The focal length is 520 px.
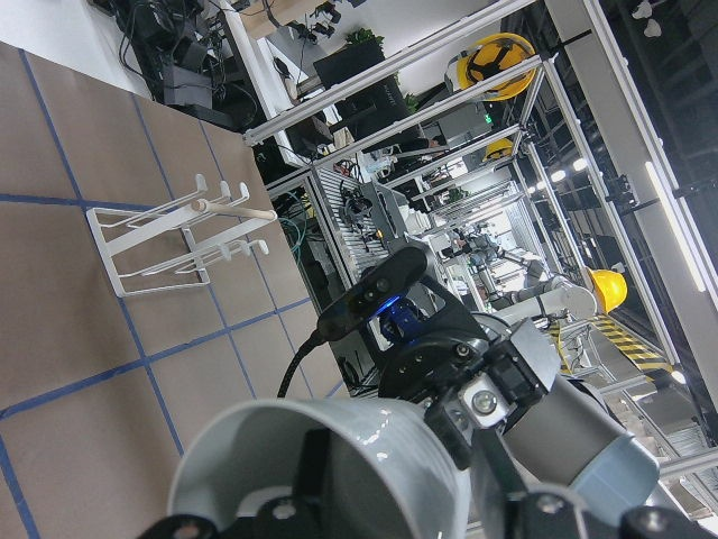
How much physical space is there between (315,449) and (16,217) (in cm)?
62.9

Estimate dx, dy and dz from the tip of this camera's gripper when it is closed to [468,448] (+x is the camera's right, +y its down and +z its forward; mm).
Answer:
(22, 0, 8)

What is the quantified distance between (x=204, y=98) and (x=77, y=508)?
38.78 inches

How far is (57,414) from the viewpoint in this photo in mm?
566

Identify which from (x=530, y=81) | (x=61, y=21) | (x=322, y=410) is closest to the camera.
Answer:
(x=322, y=410)

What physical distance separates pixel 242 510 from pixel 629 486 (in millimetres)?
310

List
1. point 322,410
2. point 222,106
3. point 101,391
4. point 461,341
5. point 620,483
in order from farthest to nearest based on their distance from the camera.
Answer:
point 222,106, point 101,391, point 620,483, point 461,341, point 322,410

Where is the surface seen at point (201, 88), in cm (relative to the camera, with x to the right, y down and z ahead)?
(-38.8, -44.2, 125.5)

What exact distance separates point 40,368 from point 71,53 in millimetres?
670

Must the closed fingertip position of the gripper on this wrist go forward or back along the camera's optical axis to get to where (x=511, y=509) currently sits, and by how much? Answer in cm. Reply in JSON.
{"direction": "back", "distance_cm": 3.8}

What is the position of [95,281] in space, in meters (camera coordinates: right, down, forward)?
(-0.357, 0.013, 0.697)

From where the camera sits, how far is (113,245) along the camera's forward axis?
719 mm

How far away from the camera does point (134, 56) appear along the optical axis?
117.3 centimetres

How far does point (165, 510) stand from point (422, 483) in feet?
2.053

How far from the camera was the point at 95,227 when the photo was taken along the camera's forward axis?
72.6 centimetres

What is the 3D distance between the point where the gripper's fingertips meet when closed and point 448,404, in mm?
29

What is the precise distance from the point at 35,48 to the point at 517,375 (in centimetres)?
99.6

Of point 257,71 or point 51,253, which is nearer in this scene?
point 51,253

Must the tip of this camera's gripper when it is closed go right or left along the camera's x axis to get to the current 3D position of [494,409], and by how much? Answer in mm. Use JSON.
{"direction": "right", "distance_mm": 36}

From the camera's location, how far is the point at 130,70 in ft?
3.721

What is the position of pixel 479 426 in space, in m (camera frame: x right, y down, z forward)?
(0.041, 0.055, 0.184)

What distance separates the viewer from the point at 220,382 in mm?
874

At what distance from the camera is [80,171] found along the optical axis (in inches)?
29.54

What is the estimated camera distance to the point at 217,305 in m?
0.956

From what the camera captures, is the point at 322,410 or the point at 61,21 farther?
the point at 61,21

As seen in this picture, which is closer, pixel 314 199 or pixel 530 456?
pixel 530 456

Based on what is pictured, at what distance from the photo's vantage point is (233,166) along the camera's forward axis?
4.185 ft
